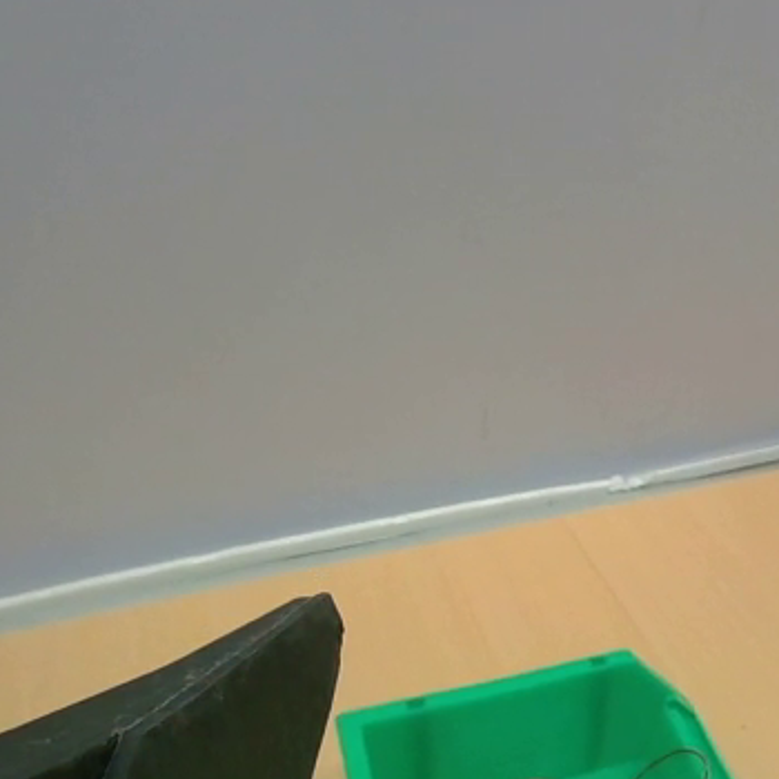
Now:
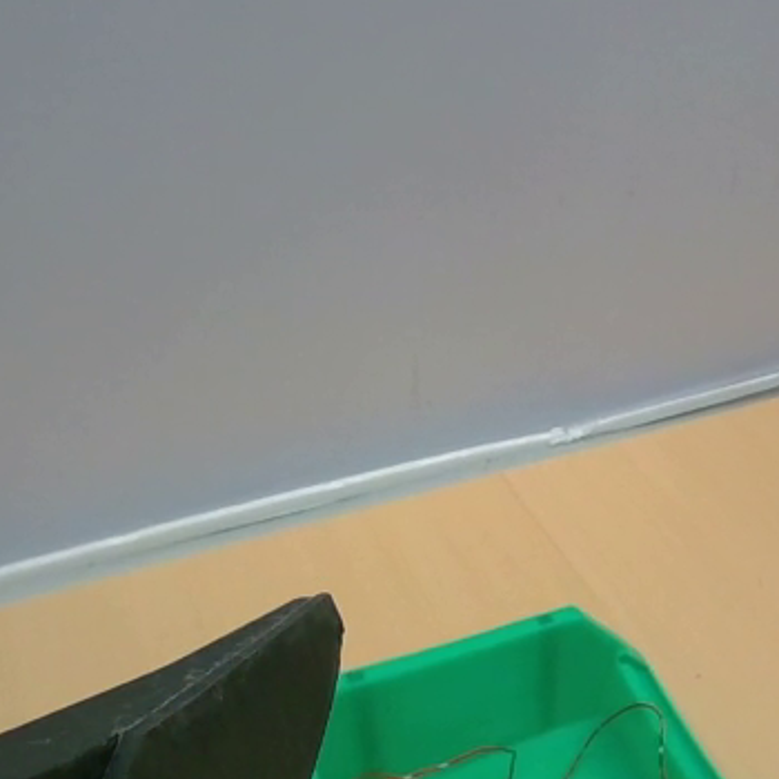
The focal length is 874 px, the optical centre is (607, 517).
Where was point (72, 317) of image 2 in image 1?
[177, 351]
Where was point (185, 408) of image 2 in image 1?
[271, 440]
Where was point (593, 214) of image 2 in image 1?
[664, 274]
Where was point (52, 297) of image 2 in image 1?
[161, 332]
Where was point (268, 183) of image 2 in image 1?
[363, 236]
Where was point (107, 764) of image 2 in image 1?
on the gripper
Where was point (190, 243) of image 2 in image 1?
[288, 288]
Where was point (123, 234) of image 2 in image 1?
[229, 278]
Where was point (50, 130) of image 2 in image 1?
[174, 183]
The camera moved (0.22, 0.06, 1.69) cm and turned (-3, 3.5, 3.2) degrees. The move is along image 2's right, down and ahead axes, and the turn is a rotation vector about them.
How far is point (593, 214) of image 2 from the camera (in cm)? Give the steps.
Same point in image 1: (664, 274)
Lens distortion: small
With the camera's turn undone = (664, 274) rotated by (3, -3.5, -3.2) degrees = (596, 223)
Disparity in y = 223 - 214 = 9 px, too small to triangulate
Estimated depth: about 57.7 cm
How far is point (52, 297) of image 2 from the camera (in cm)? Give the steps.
Same point in image 1: (161, 332)
Lens distortion: too large to triangulate
Estimated depth: about 44.9 cm
